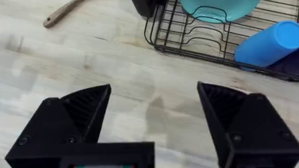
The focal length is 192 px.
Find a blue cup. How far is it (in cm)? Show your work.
Pixel: (267, 45)
Endpoints: (261, 31), (278, 60)
Apparent size = √((278 − 261)² + (60 − 31)²) = 34 px
Real size ≈ 6.6 cm
Distance = focal length × real size ÷ apparent size = 192 × 6.6 ÷ 34 = 37.3 cm
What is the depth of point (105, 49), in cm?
51.2
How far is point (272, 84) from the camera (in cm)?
47.0
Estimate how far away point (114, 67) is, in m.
0.501
